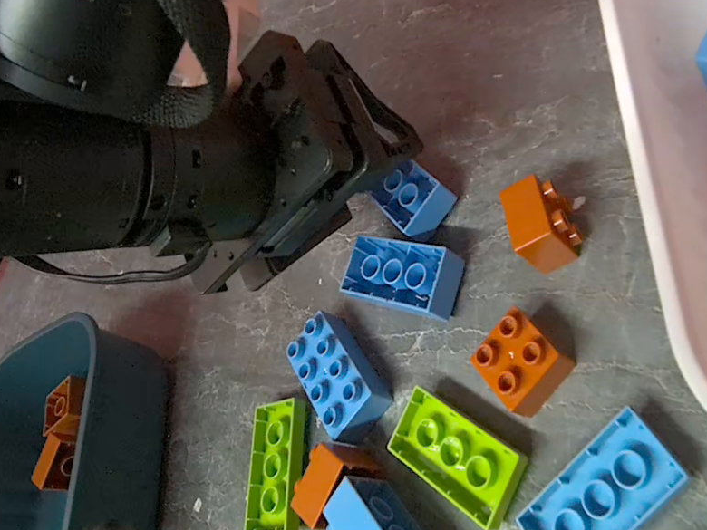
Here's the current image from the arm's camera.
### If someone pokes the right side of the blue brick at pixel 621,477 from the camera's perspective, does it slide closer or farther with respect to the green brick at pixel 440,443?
closer

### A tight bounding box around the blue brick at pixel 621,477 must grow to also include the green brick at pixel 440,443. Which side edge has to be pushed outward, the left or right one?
left

